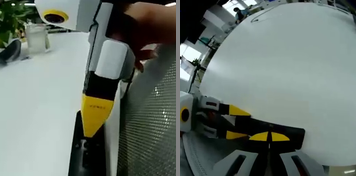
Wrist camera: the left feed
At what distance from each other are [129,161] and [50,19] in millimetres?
192

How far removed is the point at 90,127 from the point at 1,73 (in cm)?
42.9

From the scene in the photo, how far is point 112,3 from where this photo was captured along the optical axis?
11.0cm

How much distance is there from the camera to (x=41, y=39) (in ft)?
1.826

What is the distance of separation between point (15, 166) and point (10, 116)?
0.351ft

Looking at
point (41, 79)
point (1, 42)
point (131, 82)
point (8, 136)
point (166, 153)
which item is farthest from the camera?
point (1, 42)

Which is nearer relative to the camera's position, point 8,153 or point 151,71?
point 8,153

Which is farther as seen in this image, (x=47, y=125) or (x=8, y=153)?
(x=47, y=125)

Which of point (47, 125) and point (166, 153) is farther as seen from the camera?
point (47, 125)

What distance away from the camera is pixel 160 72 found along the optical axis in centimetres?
16.5

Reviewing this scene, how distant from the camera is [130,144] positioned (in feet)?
0.530

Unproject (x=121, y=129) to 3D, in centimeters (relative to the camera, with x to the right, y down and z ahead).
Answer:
(5.0, 6.0, 19.7)

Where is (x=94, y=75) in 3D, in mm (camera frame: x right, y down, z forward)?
(5, -10, 118)

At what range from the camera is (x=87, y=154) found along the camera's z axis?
0.410ft

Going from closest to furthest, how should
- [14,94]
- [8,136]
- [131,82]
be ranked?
[8,136], [131,82], [14,94]

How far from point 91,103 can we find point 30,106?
16.1cm

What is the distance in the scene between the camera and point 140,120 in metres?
0.165

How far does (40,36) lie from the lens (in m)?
0.550

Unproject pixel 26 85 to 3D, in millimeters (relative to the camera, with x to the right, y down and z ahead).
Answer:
(-148, -11, 315)

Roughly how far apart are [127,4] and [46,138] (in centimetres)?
19.2

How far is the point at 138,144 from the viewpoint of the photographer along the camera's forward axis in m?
0.148

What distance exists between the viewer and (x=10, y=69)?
0.445 meters

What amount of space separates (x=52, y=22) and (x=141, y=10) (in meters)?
0.100
